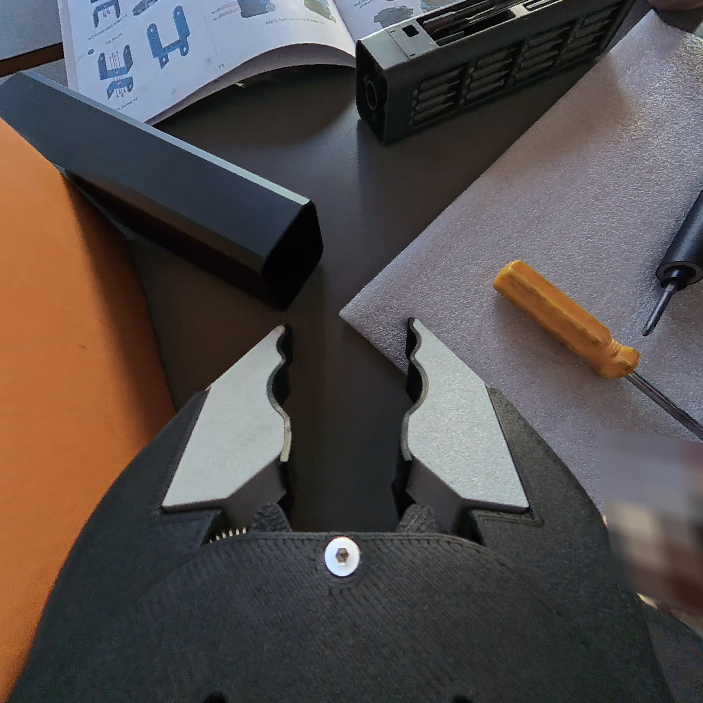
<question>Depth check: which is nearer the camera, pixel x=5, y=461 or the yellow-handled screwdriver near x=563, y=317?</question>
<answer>pixel x=5, y=461</answer>
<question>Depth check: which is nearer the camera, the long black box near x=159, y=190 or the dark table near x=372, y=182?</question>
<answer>the long black box</answer>
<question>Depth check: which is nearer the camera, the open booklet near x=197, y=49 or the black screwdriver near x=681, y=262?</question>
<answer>the black screwdriver</answer>
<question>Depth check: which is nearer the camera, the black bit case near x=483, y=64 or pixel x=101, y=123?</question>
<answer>pixel x=101, y=123</answer>
